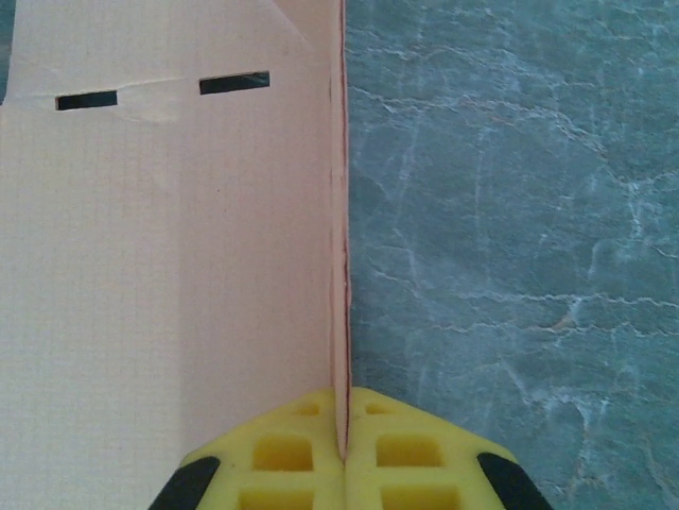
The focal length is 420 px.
| the point at (33, 57) to the point at (424, 444) dist (centimetres) | 16 |
| the point at (338, 191) to the point at (394, 308) dist (centimetres) | 4 |
| the point at (464, 234) to the point at (537, 34) dist (centimetres) | 8 |
